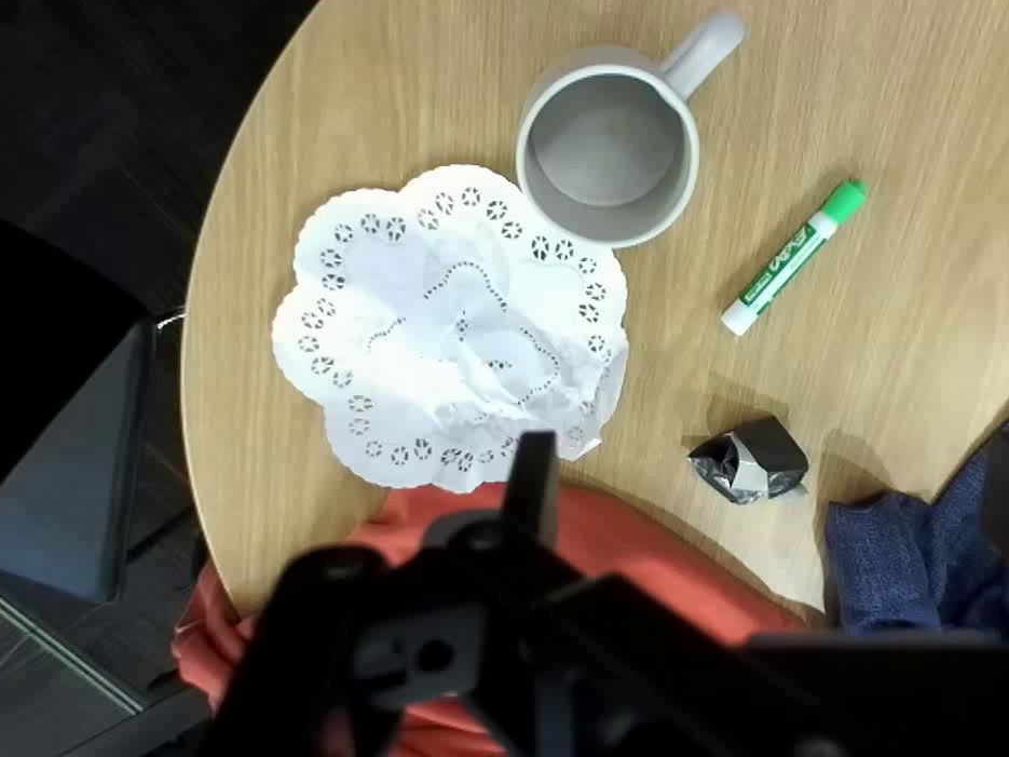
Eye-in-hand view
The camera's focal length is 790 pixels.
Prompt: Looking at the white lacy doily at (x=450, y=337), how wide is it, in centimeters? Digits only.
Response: 23.5

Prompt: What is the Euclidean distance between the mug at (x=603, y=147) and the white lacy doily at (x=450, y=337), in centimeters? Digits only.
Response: 15.4

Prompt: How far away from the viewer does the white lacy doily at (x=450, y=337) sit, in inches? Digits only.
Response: 20.0

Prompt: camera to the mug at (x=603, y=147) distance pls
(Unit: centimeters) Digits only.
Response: 46.5

